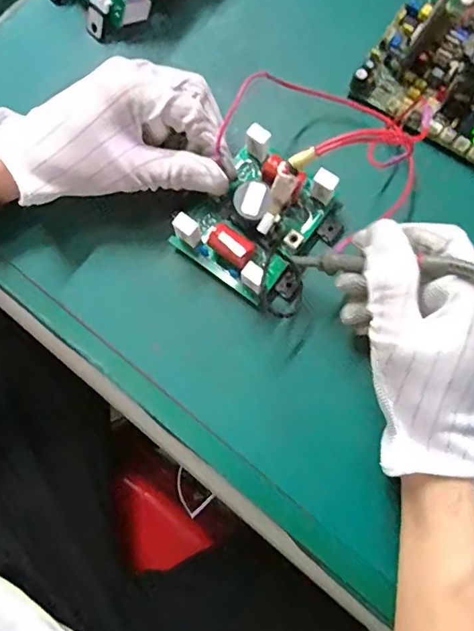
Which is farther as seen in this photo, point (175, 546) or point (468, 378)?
point (175, 546)

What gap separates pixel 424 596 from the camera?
253 millimetres

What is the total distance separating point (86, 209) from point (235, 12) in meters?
0.19

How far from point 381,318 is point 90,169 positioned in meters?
0.18

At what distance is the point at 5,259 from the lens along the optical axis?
0.33 meters

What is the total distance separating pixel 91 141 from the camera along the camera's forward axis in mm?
273

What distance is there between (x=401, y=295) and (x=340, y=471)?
0.12 m

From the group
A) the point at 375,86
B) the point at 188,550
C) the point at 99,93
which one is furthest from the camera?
the point at 188,550

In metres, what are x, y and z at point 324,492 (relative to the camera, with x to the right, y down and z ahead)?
(0.052, 0.106, 0.290)

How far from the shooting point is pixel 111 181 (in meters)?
0.28

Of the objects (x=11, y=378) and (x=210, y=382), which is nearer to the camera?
(x=210, y=382)

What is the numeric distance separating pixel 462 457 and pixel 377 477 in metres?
0.06

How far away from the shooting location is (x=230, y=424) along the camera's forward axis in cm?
30.1

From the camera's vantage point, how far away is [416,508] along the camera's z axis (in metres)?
0.25

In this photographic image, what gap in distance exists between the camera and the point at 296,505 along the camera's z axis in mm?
293

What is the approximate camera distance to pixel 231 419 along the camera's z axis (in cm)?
30.2

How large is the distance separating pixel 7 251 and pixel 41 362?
309mm

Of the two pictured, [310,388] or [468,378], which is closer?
[468,378]

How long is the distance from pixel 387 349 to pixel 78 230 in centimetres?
21.5

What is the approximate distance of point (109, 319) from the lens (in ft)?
1.04

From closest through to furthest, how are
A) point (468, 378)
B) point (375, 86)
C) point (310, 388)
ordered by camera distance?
point (468, 378) < point (310, 388) < point (375, 86)

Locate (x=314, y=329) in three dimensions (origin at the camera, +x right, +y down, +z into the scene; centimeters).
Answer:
(5.0, 0.9, 31.2)

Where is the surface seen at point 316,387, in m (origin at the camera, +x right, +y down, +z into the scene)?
(0.050, 0.045, 0.300)
